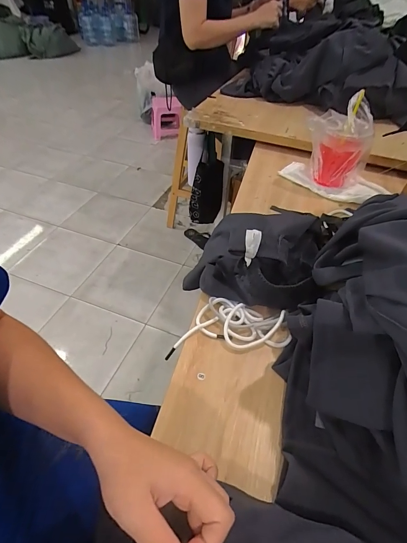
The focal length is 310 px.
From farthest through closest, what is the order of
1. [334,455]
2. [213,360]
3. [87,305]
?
1. [87,305]
2. [213,360]
3. [334,455]

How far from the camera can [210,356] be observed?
45.9cm

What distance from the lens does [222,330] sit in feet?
1.610

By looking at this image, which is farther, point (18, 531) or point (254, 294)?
point (254, 294)

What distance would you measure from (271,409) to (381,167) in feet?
2.378

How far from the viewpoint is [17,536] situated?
0.315 meters

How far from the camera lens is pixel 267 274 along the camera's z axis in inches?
19.95

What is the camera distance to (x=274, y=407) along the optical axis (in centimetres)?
41.1

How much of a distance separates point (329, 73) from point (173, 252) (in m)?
1.064

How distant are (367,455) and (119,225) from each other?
1.845 m

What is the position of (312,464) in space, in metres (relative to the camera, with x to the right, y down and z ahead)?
(0.126, 0.221, 0.357)

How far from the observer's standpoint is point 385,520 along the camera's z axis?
1.053 feet

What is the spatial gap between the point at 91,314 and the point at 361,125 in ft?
4.114

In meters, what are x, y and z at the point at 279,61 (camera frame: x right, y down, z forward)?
(0.250, -0.694, 1.029)

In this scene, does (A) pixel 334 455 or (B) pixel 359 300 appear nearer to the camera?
(B) pixel 359 300

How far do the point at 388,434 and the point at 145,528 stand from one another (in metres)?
0.235

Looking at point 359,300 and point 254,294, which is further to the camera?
point 254,294

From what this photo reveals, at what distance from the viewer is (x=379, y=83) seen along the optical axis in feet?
3.017

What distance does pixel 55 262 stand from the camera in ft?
5.344

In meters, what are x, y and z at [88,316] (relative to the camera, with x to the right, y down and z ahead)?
(-0.526, 0.204, 1.418)

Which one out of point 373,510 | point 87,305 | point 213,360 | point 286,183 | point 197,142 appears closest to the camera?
point 373,510

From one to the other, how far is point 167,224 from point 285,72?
3.349 ft

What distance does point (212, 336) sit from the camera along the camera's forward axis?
0.480 metres
